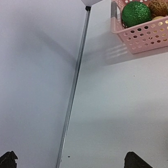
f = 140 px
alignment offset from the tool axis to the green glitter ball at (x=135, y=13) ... 148 mm right, then 129 mm up
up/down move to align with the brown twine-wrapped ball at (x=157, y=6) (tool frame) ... 159 mm up
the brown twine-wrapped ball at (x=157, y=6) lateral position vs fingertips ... 207 mm right
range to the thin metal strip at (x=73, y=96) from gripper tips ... 296 mm
